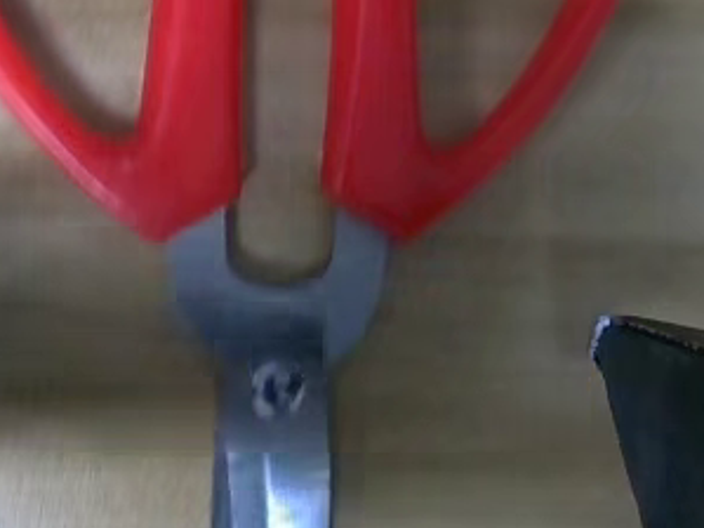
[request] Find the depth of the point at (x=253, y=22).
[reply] 111mm
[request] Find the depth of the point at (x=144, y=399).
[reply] 111mm
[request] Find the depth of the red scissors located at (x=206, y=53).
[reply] 105mm
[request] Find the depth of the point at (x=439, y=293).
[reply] 121mm
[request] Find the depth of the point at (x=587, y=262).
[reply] 127mm
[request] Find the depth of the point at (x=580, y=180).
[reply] 125mm
